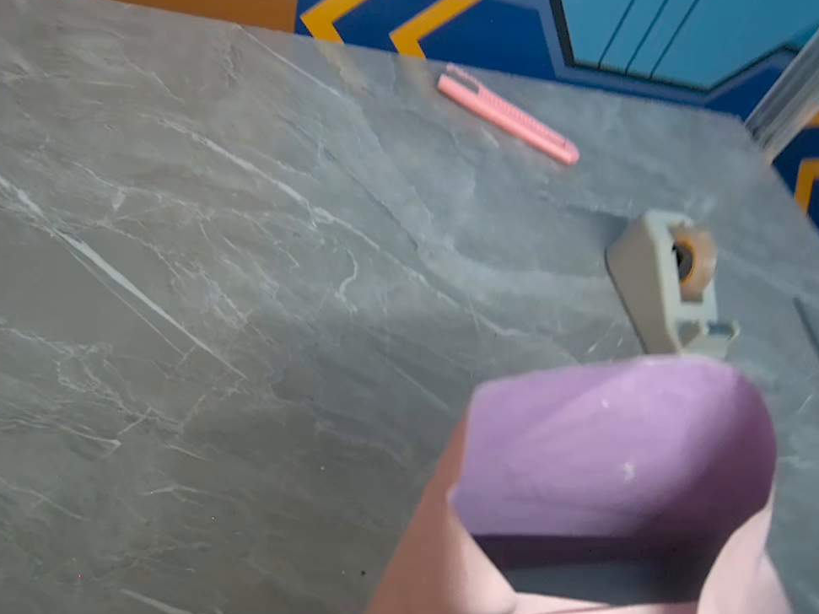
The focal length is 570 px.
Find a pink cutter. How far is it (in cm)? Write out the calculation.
Pixel: (461, 87)
Edges: (443, 74), (575, 162)
Span in the image = sqrt((575 - 443)^2 + (162 - 74)^2) = 159 px
Real span ≈ 13.9 cm
Depth = focal length * real span / span in the image = 570 * 13.9 / 159 = 49.8 cm
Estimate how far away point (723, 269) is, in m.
0.520
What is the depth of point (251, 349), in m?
0.326
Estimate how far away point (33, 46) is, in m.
0.388
